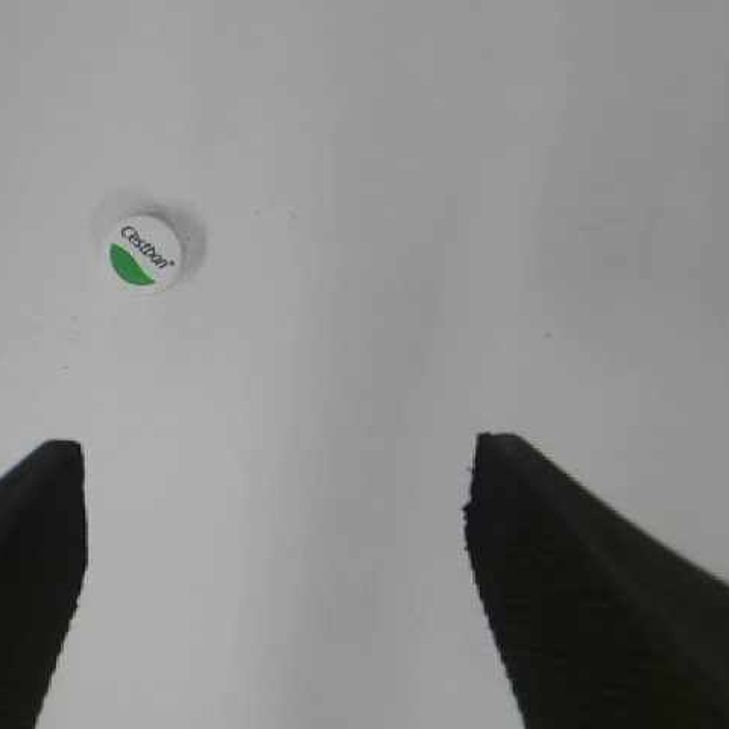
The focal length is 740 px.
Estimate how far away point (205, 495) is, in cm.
30.6
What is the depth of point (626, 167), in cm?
30.8
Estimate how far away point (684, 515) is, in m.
0.32
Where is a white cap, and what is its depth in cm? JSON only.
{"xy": [140, 249], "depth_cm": 28.4}
